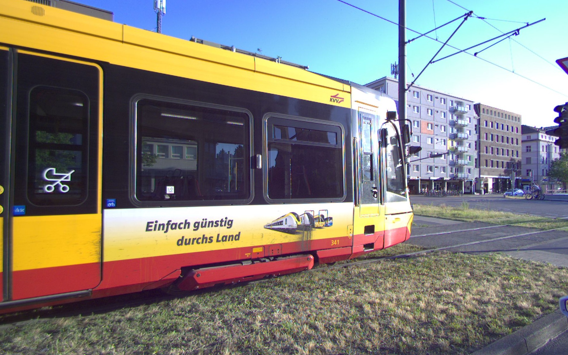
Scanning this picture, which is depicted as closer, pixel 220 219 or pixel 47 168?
pixel 47 168

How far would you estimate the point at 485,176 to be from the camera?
238 feet

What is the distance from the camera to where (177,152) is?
3.68 metres

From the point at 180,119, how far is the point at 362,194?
3694 millimetres

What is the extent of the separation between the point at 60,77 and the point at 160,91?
94 centimetres

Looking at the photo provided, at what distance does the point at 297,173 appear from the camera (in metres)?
4.81

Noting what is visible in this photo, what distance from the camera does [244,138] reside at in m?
4.18

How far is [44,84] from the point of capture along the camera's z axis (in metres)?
3.06

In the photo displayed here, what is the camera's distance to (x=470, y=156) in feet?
227

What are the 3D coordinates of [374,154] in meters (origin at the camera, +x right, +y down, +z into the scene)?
(1.71, -0.41, 5.65)

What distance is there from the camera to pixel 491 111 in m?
75.1

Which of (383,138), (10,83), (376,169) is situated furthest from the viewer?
(383,138)

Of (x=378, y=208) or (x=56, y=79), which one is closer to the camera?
(x=56, y=79)

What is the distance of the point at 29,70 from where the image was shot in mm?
2935

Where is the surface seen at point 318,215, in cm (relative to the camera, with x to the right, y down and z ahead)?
(55, 58, 474)

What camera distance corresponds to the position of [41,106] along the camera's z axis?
4695 mm

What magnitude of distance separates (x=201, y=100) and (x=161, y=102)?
49 cm

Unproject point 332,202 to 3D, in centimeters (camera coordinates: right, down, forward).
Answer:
(80, 39, 489)

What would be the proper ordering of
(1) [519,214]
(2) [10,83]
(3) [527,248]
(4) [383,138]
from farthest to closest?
(1) [519,214] → (3) [527,248] → (4) [383,138] → (2) [10,83]

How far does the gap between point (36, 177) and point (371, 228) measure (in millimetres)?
4848

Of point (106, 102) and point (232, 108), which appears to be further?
point (232, 108)

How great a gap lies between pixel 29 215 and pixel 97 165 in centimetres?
74

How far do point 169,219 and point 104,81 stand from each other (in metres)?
1.62
